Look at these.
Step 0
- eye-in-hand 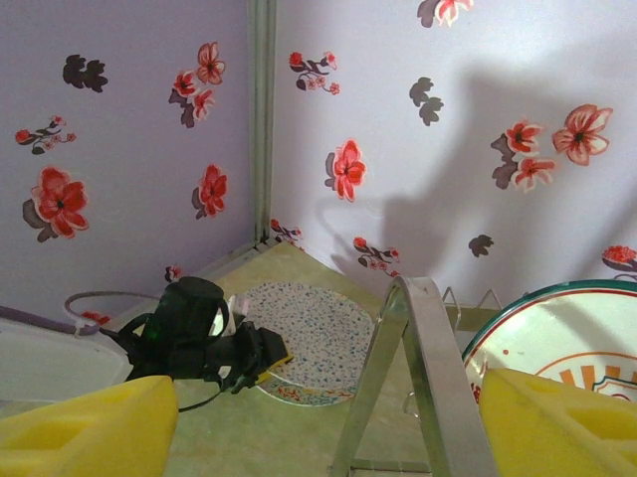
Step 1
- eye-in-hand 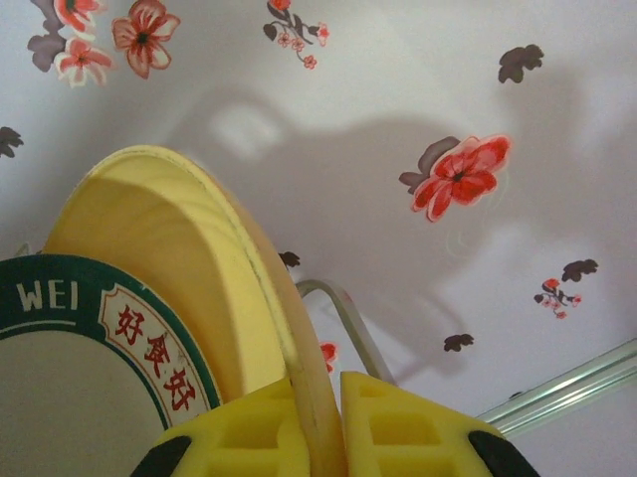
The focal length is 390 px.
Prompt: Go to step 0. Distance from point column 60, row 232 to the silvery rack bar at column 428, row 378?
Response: ~0.611 meters

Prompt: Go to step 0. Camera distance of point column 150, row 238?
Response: ~0.718 meters

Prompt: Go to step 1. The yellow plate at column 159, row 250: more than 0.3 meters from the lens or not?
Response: nope

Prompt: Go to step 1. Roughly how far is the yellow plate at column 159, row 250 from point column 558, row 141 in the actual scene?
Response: ~0.414 meters

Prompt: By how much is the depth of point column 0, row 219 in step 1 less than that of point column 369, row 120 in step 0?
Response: 0.171 meters

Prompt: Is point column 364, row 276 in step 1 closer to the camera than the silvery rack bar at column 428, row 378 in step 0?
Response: nope

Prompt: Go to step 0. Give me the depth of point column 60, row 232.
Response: ~0.588 meters

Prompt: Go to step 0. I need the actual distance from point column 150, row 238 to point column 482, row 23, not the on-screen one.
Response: ~0.630 meters

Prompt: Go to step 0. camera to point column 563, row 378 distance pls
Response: ~0.210 meters

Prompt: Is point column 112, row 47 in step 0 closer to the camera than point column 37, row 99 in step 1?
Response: nope

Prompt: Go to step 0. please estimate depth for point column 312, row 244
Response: ~0.854 meters

